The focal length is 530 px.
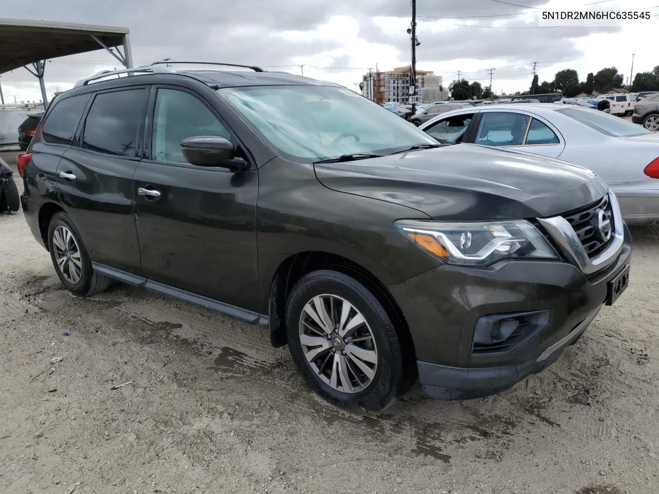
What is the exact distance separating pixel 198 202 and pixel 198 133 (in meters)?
0.46

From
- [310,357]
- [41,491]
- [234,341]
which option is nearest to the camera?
[41,491]

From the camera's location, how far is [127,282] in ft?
13.0

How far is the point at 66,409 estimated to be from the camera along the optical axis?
2.96 metres

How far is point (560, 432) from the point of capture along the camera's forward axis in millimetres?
2607

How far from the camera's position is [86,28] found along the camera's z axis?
1650 cm

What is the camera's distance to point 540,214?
2320 millimetres

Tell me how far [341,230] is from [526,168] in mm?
1088

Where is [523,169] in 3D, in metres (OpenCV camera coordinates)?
(1.01, -0.40, 2.75)

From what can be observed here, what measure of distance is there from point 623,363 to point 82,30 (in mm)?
17925

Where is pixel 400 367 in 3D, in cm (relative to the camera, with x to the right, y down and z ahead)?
(34, 56, 247)

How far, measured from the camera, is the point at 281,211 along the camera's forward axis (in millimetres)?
2756

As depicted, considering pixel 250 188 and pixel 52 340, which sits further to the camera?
pixel 52 340

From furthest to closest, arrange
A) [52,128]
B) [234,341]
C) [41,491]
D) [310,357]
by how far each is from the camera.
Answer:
1. [52,128]
2. [234,341]
3. [310,357]
4. [41,491]

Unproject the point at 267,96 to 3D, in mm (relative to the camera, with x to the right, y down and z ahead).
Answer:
(-394, -965, 3375)

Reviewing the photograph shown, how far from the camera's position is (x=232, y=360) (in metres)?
3.48

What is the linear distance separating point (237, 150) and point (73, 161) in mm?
1926

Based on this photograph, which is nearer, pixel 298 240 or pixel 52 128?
pixel 298 240

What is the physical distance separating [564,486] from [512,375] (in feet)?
1.66

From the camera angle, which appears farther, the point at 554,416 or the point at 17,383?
the point at 17,383

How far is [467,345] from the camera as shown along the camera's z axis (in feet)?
7.43

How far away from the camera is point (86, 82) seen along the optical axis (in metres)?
4.48

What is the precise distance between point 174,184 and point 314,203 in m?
1.12
